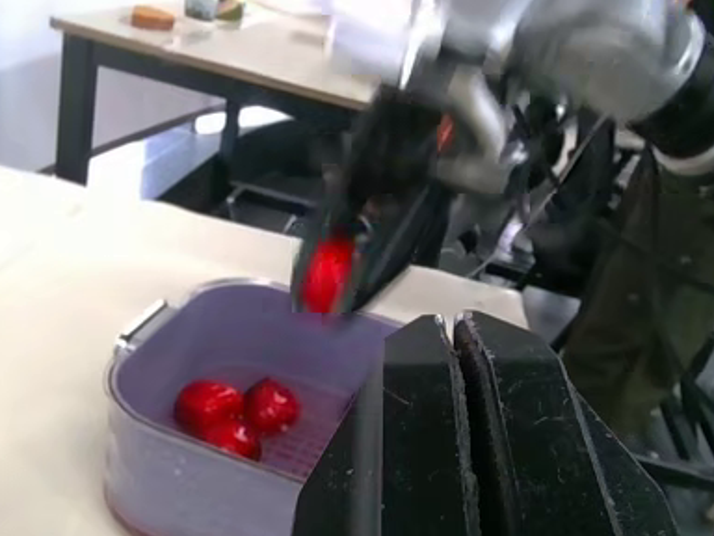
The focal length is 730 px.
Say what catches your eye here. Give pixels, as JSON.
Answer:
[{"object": "colander", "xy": [158, 423]}]

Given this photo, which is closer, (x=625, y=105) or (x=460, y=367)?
(x=460, y=367)

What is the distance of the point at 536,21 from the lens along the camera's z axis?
277mm

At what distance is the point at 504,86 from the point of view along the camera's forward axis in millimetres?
282

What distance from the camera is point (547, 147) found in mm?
317

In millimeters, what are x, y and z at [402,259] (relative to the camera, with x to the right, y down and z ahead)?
(18, -3, 295)

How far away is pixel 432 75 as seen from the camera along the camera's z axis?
0.267 metres

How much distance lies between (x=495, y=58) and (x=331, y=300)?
115 millimetres

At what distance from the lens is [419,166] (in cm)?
27.9

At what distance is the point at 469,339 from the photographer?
0.268 ft

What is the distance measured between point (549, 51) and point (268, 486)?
20.0cm

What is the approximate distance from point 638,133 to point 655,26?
0.194ft

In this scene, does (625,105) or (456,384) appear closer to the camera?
(456,384)

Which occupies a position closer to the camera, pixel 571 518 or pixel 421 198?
pixel 571 518

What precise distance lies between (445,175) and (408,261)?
0.038 meters

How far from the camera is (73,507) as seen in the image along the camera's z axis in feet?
1.100

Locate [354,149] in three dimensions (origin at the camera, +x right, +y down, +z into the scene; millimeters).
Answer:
(-1, -45, 282)

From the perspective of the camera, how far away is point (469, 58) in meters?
0.269
